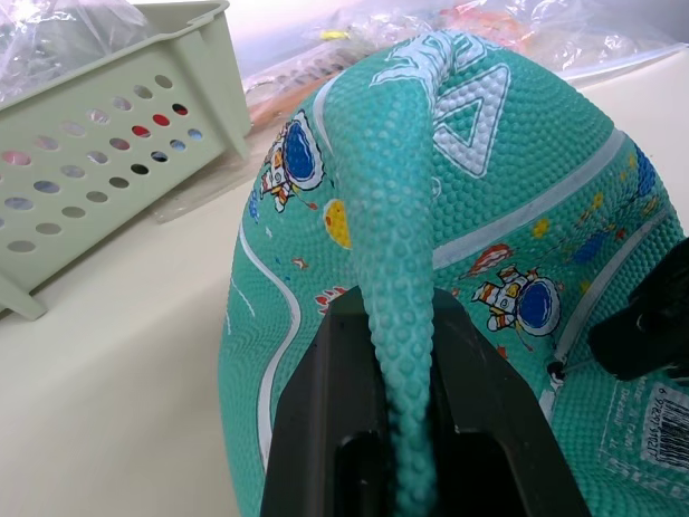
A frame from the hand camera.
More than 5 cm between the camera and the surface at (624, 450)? Yes.
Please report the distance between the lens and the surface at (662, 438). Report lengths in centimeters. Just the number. 12.4
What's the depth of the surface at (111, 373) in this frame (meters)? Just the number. 0.234
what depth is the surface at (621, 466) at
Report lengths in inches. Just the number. 4.7
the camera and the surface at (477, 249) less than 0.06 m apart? No.
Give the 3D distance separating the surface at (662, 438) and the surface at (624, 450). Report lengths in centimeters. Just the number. 1.2
